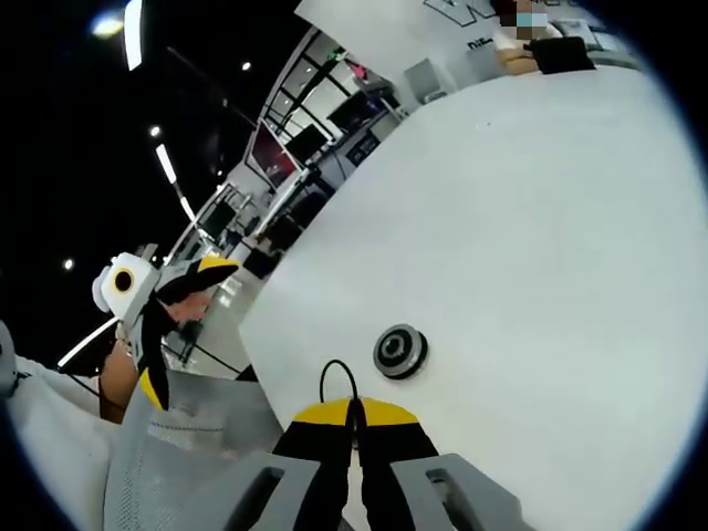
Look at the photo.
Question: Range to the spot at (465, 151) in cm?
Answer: 31.9

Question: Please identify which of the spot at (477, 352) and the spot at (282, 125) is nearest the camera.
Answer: spot at (477, 352)

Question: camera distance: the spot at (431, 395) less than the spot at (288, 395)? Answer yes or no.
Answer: yes

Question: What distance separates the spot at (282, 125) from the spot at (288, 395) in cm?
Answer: 431.1

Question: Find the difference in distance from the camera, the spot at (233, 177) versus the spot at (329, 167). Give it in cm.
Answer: 240.9

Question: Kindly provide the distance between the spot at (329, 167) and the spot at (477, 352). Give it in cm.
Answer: 203.7

